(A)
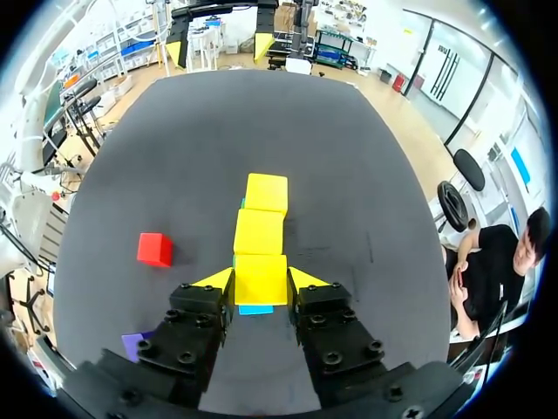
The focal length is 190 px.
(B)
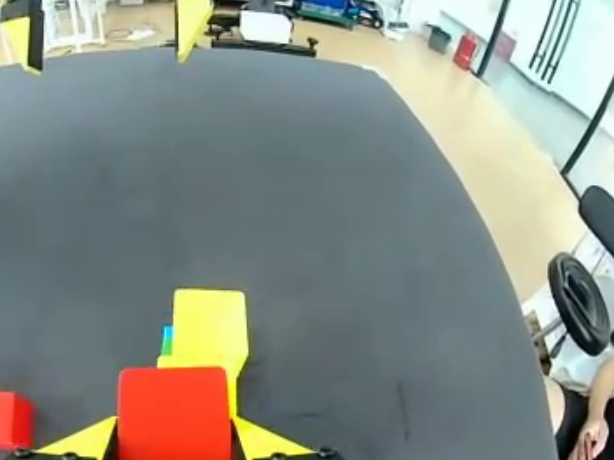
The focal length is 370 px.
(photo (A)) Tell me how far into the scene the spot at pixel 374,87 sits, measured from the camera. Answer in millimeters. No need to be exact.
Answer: 2461 mm
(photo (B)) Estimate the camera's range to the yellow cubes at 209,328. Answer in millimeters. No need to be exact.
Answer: 137 mm
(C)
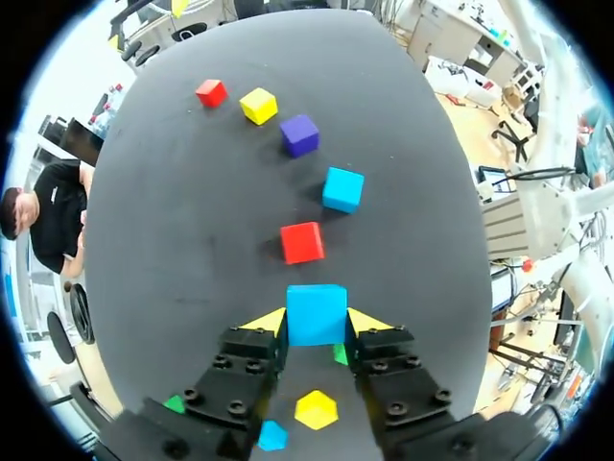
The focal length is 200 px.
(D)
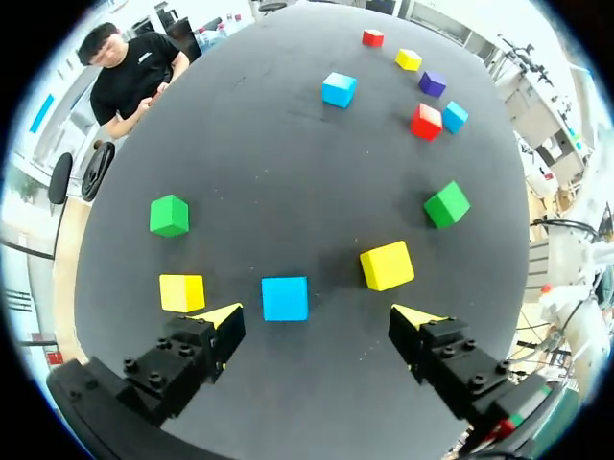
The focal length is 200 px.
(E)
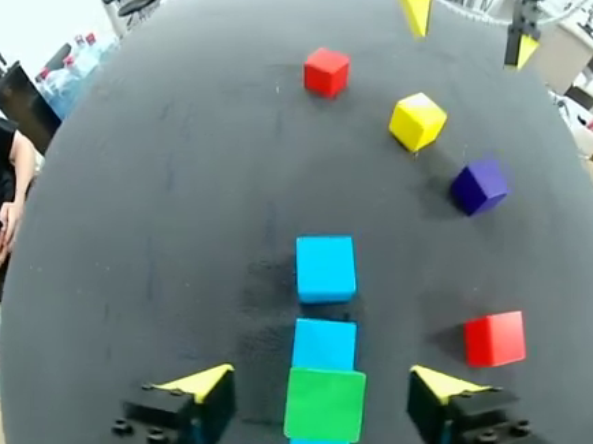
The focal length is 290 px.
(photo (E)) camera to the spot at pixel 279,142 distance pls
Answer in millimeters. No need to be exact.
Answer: 225 mm
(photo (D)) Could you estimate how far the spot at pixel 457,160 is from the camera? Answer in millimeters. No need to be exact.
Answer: 194 mm
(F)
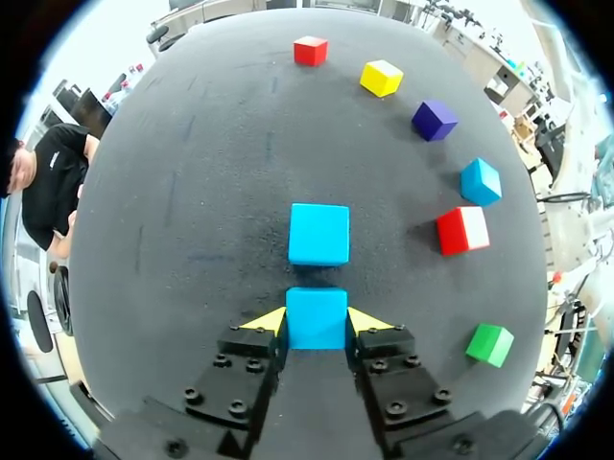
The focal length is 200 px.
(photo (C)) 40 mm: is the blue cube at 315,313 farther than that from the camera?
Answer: Yes
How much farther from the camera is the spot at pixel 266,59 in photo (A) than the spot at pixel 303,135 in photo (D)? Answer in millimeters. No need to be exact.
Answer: 2290 mm
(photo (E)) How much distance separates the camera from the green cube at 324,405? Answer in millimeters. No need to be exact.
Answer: 96 mm
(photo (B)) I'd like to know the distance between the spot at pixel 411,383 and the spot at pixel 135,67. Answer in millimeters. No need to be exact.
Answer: 496 mm
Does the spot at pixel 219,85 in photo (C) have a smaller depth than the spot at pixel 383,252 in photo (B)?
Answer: Yes
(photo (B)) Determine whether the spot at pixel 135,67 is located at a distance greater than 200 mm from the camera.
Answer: Yes
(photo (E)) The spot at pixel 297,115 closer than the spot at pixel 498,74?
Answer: Yes
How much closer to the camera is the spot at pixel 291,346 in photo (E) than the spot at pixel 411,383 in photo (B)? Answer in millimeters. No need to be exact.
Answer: 85 mm
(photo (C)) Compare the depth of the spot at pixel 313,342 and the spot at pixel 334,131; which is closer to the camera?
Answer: The spot at pixel 313,342
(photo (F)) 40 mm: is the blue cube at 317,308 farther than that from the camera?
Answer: Yes
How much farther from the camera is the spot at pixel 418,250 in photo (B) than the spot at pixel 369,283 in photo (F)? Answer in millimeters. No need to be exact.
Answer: 206 mm
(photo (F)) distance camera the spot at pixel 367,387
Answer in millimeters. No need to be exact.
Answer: 54 mm
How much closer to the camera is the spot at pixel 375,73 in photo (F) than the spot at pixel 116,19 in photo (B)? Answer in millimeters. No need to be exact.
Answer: 2457 mm
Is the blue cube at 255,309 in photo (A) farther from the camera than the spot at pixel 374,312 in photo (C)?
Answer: No
